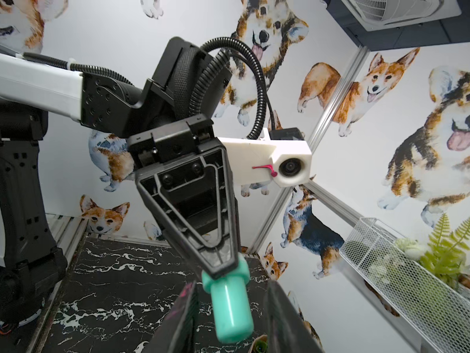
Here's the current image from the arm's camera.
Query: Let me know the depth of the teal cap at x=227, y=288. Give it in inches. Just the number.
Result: 3.9
